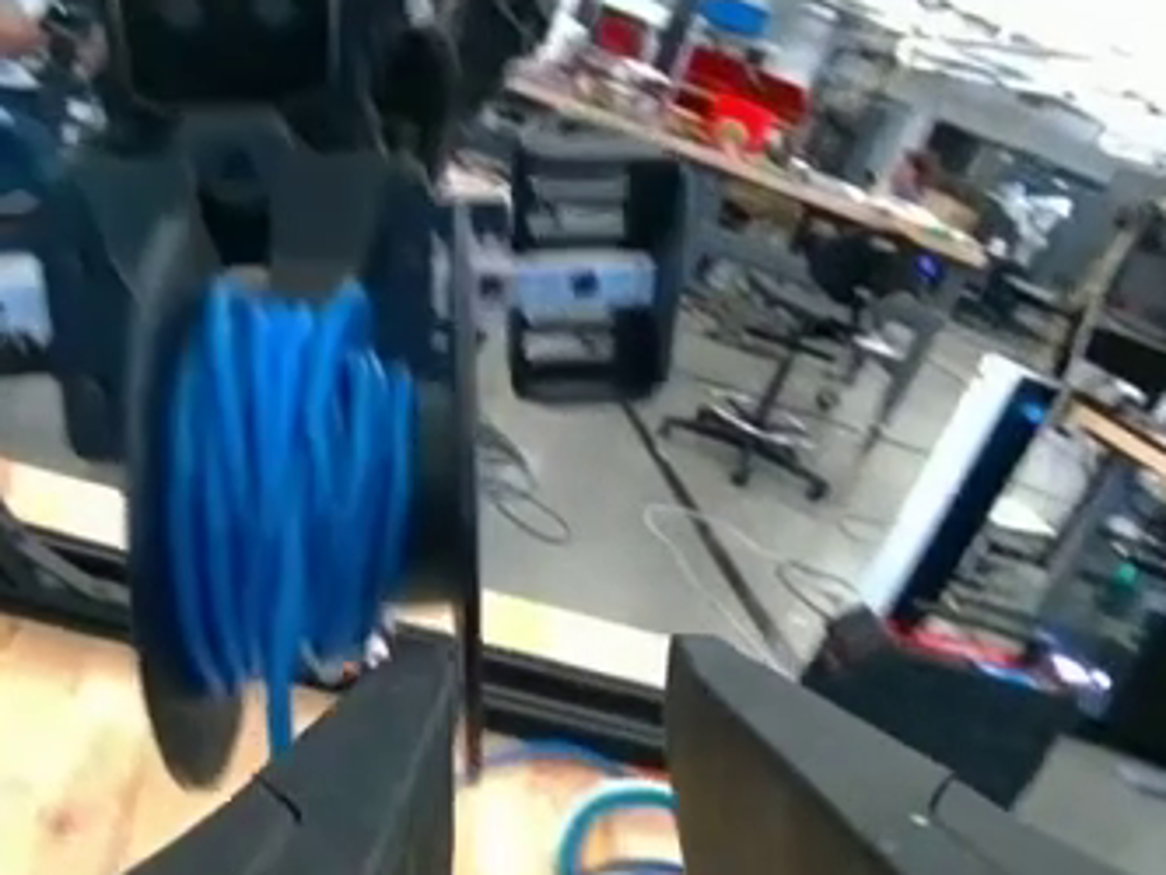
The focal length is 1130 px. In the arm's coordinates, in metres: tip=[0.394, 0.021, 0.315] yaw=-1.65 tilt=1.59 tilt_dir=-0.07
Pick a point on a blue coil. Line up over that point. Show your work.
Blue coil: at (320, 565)
Where the gripper would land: below the picture
Offset right in the picture ≈ -0.025 m
Offset up in the picture ≈ 0.043 m
Picture right, in the arm's axes = (cos(yaw), sin(yaw)) = (cos(-1.65), sin(-1.65)) = (-0.079, -0.997)
Picture up, in the arm's axes = (-sin(yaw), cos(yaw)) = (0.997, -0.079)
Move = offset right × picture right + offset up × picture up = -0.025 × (-0.079, -0.997) + 0.043 × (0.997, -0.079) = (0.045, 0.022) m
Goal = tip + move = (0.394, 0.021) + (0.045, 0.022) = (0.439, 0.043) m
Length of the move = √(0.045² + 0.022²) = 0.050 m
Lined up before the move (within 0.02 m)? 0.050 ≥ 0.02, so no
